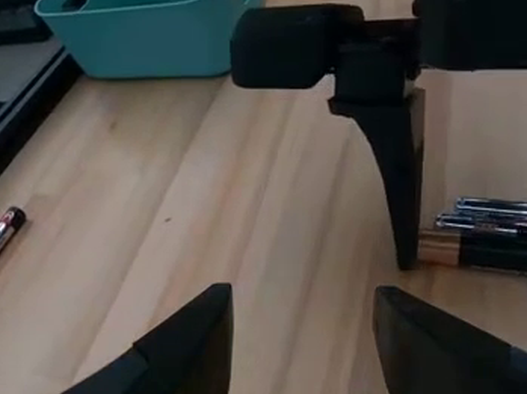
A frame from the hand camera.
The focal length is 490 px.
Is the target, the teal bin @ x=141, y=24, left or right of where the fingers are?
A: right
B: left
B
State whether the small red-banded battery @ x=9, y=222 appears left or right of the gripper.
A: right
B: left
B
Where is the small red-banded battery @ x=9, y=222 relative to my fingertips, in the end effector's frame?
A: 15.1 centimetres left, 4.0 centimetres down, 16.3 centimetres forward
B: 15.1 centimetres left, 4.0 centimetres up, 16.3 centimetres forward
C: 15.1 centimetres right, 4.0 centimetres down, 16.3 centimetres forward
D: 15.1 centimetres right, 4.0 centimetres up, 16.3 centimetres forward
A
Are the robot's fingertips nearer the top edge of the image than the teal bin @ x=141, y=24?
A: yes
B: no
B
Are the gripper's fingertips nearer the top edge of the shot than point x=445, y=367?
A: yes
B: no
A
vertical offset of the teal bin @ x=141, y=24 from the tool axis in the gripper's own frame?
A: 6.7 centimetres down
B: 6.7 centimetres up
B
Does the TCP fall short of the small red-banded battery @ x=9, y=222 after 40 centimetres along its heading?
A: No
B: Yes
A
